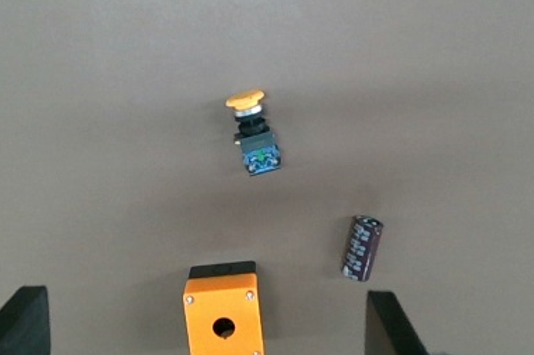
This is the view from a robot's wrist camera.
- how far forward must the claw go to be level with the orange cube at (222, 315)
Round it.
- 0.34 meters
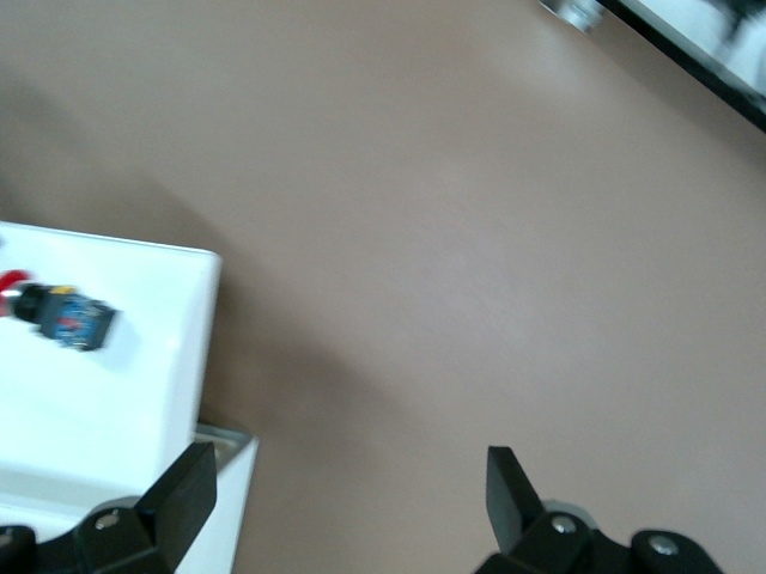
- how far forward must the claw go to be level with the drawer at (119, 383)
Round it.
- 0.19 meters
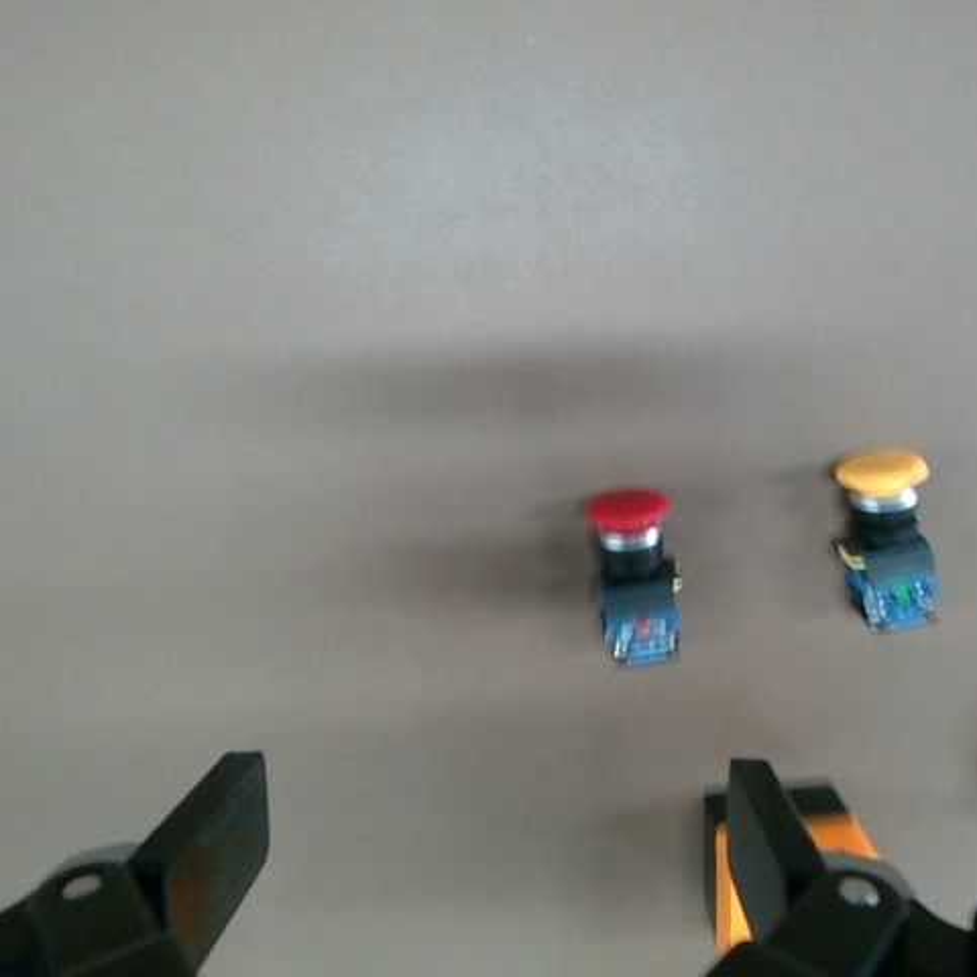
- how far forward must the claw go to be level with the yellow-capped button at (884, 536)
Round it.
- 0.20 meters
